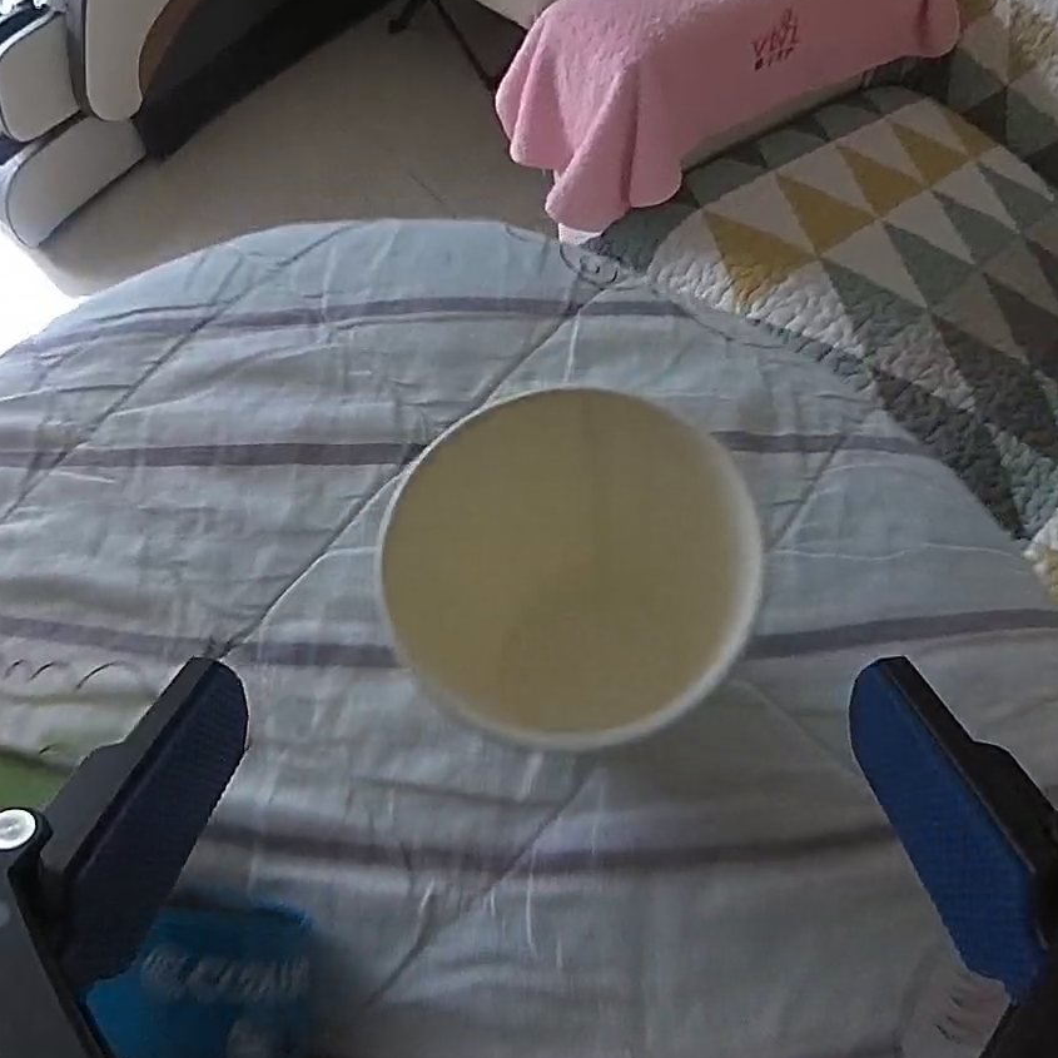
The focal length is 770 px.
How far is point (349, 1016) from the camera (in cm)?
16.7
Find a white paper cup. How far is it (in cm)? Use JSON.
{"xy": [570, 552], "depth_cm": 16.8}
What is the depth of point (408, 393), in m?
0.264
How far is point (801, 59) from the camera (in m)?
0.755
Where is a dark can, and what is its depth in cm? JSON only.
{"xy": [208, 1022], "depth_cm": 12.4}
